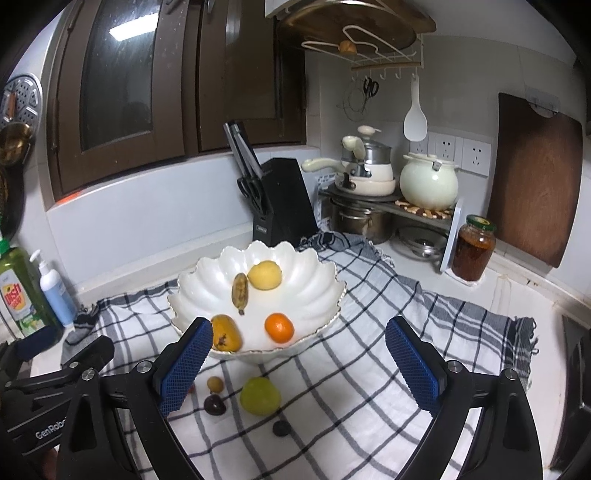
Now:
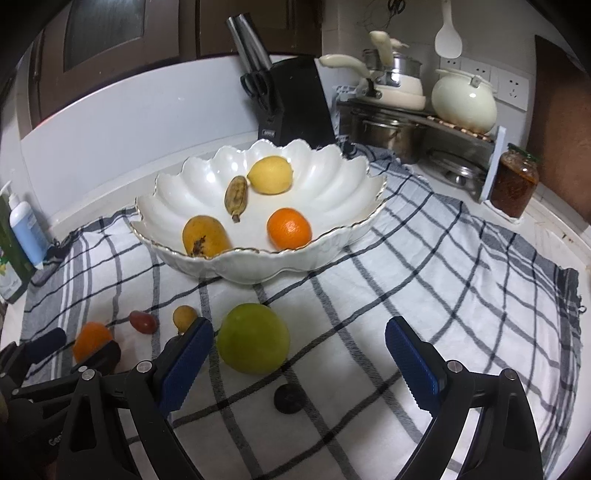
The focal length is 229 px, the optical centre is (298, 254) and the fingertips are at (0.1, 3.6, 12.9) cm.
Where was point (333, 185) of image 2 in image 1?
[310, 284]
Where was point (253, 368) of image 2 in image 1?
[260, 412]
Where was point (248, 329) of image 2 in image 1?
[257, 390]
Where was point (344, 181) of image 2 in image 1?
[318, 281]
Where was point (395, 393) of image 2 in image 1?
[345, 426]
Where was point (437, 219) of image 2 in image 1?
[394, 301]
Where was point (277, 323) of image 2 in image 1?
[273, 387]
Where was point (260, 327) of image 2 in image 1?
[264, 389]
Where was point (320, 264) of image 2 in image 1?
[300, 351]
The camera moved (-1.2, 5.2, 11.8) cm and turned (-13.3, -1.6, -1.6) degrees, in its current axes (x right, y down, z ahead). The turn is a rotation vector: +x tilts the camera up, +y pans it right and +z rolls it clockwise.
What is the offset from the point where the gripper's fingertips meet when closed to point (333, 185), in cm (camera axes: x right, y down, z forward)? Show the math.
Match in image 1: (310, 284)
Lens distortion: small
Without the rotation = (310, 284) rotated by (13.3, 1.6, 1.6) degrees = (316, 231)
Parallax in y = 231 - 185 = 46 px
Pixels from centre = 231 - 254 = -23 px
Depth = (focal length · move down - pixels from centre · move ahead) / parallax = (229 · 5.2 - (-23) · 11.8) / 46 = (1190.8 - (-271.4)) / 46 = 1462.2 / 46 = 31.8 cm
Right of the camera ≈ 5.0 cm
Down from the camera ≈ -9.8 cm
Offset = (right, down, depth) - fingertips = (5.0, -9.8, 31.8) - (0.1, 3.6, 12.9) = (4.9, -13.4, 18.9) cm
Between the fingers? no
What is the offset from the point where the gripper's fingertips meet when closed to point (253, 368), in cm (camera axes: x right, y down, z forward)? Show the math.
Match in image 1: (260, 412)
Lens distortion: too large to triangulate
Depth ≈ 12.6 cm
Right of the camera ≈ -2.8 cm
Down from the camera ≈ 7.0 cm
Offset = (right, down, depth) - fingertips = (-2.8, 7.0, 12.6) - (0.1, 3.6, 12.9) = (-2.9, 3.4, -0.3) cm
Between the fingers? no
